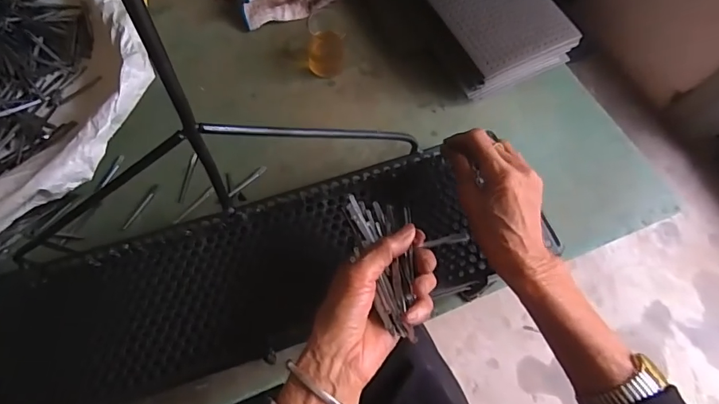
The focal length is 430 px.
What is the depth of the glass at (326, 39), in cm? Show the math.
Edge pixels: (326, 9), (327, 78)
Actual span ≈ 9.7 cm
Span in the image = √((327 − 326)² + (78 − 9)²) = 69 px
Depth = focal length × actual span / span in the image = 430 × 9.7 / 69 = 60.4 cm
